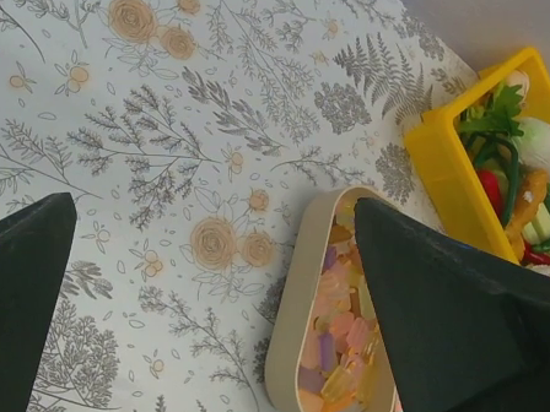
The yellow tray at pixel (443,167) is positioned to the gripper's right.
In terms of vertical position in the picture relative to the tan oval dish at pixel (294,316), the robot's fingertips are further up.
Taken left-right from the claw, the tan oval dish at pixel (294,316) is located 5.7 cm to the right.
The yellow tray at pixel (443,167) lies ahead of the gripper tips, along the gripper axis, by 20.9 cm.
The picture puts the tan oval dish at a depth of 35.2 cm.
